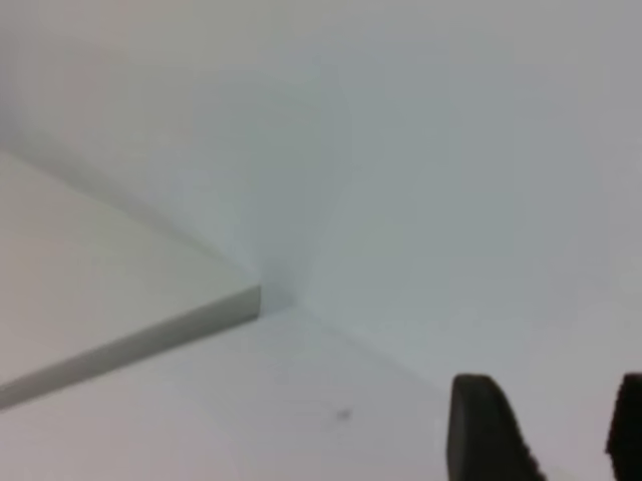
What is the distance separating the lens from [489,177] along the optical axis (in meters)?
0.400

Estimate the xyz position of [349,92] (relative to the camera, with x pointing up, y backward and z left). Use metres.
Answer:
(0.126, -0.466, -0.030)

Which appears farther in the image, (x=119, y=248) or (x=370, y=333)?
(x=119, y=248)

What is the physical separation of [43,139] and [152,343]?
468 mm

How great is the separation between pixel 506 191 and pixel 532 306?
7.6 centimetres

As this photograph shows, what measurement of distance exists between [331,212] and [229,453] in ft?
0.694

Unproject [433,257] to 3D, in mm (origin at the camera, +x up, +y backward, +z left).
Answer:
(1, -441, -89)

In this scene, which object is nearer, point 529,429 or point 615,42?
point 615,42

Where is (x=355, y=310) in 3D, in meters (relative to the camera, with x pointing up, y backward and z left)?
(-0.043, -0.504, -0.038)

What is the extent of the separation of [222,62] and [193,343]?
25.7 centimetres

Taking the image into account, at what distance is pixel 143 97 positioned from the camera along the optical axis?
65.6 cm

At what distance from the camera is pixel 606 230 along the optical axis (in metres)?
0.356

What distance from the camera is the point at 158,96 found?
2.093 feet

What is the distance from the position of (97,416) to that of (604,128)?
354 millimetres

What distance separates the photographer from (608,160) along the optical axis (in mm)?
348

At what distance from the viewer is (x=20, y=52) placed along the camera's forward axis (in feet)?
2.742

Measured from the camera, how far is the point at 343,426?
411 millimetres

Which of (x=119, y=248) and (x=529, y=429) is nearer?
(x=529, y=429)

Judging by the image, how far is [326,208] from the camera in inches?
19.87

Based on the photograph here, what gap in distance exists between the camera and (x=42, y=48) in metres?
0.792

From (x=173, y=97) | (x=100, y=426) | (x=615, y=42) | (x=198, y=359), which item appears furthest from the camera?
(x=173, y=97)

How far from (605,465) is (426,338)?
0.141 m

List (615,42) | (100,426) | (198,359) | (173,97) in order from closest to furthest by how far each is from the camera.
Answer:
(615,42) → (100,426) → (198,359) → (173,97)
